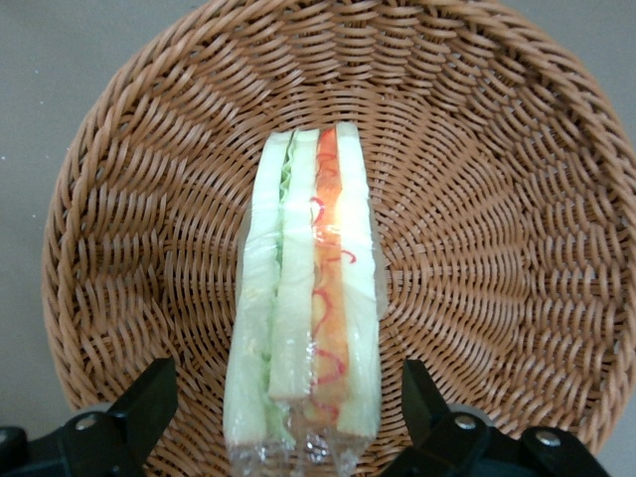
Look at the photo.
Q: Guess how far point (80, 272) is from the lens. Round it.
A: 18 cm
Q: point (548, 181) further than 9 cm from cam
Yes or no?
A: Yes
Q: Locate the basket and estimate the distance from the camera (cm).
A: (497, 199), 23 cm
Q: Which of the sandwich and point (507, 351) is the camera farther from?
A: Point (507, 351)
